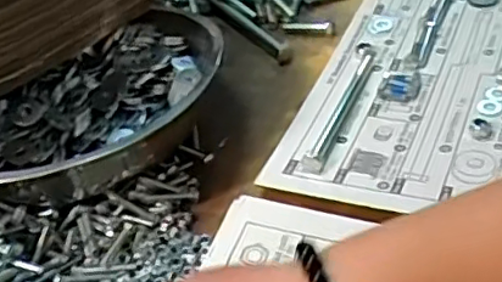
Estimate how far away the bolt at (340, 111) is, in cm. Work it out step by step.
Endpoints: (373, 50), (307, 172)
True size ≈ 11.6 cm
Size in the image = √((373 − 307)² + (172 − 50)²) = 139 px
Focal length ≈ 680 px
Depth = focal length × true size / size in the image = 680 × 11.6 / 139 = 56.7 cm
